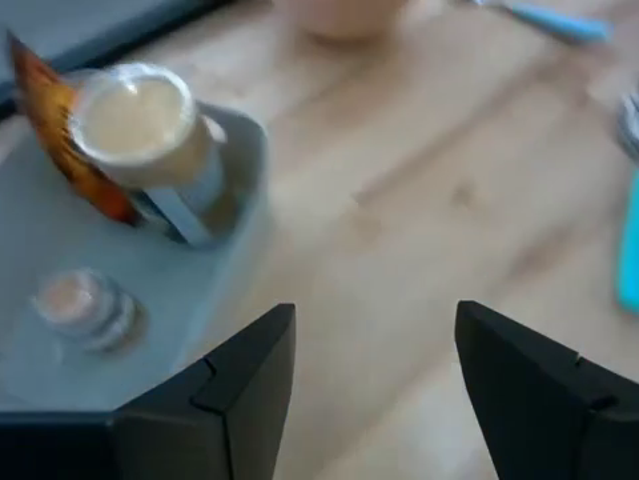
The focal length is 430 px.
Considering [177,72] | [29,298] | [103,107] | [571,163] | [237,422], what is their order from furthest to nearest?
[177,72] > [571,163] > [29,298] > [103,107] > [237,422]

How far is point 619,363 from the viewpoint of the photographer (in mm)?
263

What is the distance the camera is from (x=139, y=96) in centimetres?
21.6

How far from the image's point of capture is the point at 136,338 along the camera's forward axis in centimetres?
26.9

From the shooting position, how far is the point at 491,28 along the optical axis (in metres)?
0.390

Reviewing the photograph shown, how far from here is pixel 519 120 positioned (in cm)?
34.5

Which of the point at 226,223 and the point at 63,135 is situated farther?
the point at 226,223

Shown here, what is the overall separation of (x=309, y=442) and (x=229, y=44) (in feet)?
1.084

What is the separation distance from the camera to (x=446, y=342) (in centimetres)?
27.2

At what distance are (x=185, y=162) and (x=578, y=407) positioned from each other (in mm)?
198

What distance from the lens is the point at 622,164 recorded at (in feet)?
1.066

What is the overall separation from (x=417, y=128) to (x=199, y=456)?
12.90 inches

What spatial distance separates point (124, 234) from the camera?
1.000 feet

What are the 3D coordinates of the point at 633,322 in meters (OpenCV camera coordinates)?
(0.208, 0.054, 0.273)

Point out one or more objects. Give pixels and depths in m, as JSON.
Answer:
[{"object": "tub", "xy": [143, 127], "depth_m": 0.209}]

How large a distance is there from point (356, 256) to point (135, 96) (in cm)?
16.5

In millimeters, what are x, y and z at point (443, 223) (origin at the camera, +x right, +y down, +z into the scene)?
(90, -12, 308)

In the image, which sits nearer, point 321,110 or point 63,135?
point 63,135
